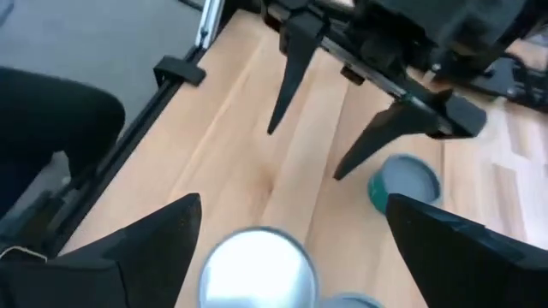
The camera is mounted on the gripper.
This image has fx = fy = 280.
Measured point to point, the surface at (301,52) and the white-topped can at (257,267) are 15 cm apart.
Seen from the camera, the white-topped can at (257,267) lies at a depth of 15 cm.
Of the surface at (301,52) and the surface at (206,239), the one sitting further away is the surface at (206,239).
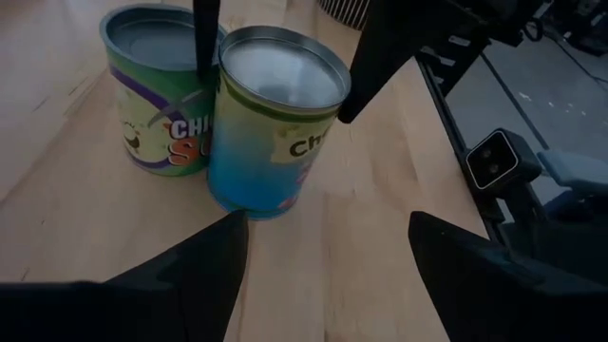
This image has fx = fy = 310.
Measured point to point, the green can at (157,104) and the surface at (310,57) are 9 cm apart.
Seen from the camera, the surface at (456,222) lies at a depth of 26 cm.
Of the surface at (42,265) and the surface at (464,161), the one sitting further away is the surface at (464,161).
